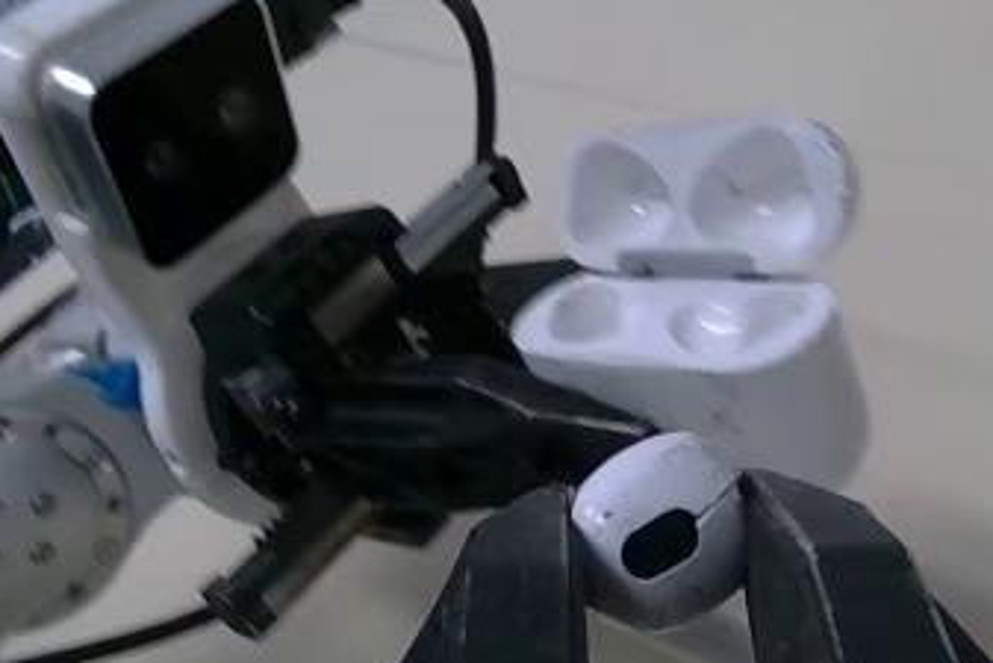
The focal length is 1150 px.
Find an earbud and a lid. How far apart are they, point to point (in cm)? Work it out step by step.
Earbud: at (661, 511), depth ≈ 9.8 cm
Lid: at (752, 193), depth ≈ 14.9 cm
Difference in the image plane ≈ 4.0 cm
Depth difference = 14.9 - 9.8 = 5.1 cm
Straight-line distance = sqrt(difference in the image plane^2 + depth difference^2) = sqrt(4.0^2 + 5.1^2) = 6.5 cm
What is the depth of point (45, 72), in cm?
18.6
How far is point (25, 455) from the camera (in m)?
0.25
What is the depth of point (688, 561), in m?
0.10
